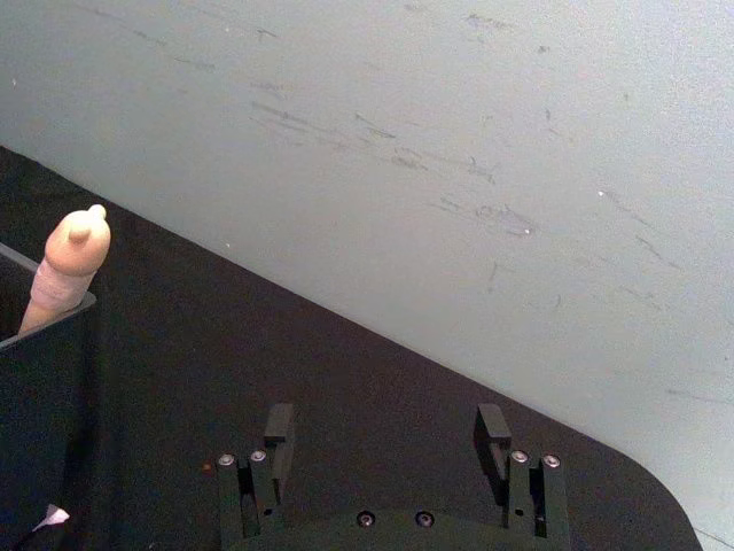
### Could you work out the distance between point (223, 163) and point (96, 471)? I need it in cm. Answer in JSON.
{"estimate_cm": 29}

### Could you work out the distance between point (468, 451) and point (387, 316)? I need it in cm. Answer in JSON.
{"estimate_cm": 15}

### Could you work out the distance between point (291, 358) and point (90, 223)? I need it in cm. Answer in JSON.
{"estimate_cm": 24}

